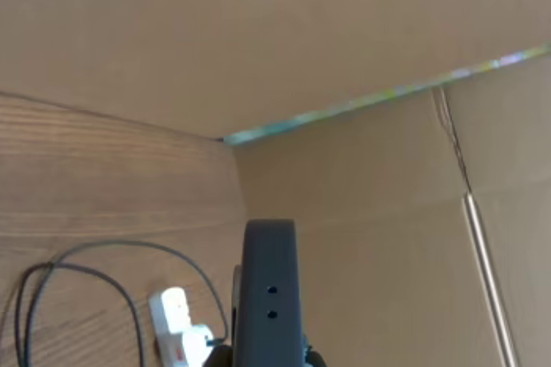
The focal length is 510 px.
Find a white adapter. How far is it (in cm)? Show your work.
Location: (184, 339)
Opposite edges: (161, 352), (211, 339)
Size in pixels = √((211 − 161)² + (352 − 339)²) = 52 px
Actual size ≈ 7.0 cm
Depth = focal length × actual size ÷ size in pixels = 510 × 7.0 ÷ 52 = 68.7 cm
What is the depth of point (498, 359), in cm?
92.2
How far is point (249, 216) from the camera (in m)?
1.096
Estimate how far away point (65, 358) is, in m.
0.546
